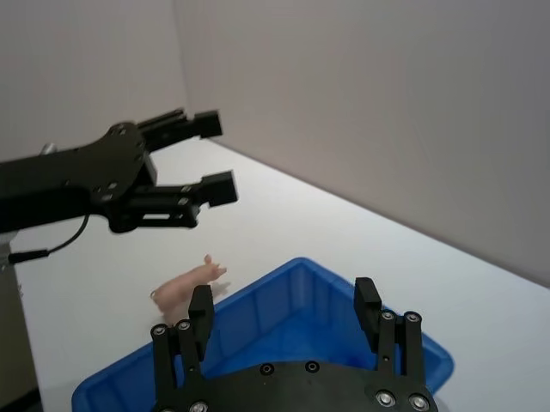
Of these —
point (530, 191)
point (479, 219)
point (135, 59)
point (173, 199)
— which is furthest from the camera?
point (135, 59)

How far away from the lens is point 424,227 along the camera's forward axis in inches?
20.21

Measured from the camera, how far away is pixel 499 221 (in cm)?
42.2

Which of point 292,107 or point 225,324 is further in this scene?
point 292,107

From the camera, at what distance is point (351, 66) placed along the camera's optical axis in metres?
0.509

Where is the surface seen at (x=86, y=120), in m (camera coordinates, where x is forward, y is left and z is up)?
(0.818, 0.454, 0.210)

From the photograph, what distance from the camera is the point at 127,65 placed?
0.826 meters

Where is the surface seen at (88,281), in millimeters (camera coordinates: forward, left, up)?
(470, 257, -105)

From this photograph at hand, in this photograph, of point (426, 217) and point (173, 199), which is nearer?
point (173, 199)

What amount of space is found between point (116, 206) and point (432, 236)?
0.462 m

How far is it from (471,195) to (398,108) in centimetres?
15.3

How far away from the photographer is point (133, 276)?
473mm

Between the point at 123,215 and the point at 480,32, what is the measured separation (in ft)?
1.320

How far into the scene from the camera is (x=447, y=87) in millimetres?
410

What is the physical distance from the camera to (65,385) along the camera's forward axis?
337 mm

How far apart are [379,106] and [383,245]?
0.668ft

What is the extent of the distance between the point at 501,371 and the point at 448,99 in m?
0.305

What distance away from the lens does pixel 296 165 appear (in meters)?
0.698

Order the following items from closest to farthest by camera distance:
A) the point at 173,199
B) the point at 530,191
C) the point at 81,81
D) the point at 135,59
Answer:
the point at 173,199
the point at 530,191
the point at 81,81
the point at 135,59

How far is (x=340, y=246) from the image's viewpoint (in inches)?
19.57

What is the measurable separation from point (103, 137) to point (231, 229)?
0.345m

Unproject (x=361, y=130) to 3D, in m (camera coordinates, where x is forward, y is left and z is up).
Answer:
(0.540, -0.141, 0.121)

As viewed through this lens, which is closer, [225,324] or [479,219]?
[225,324]
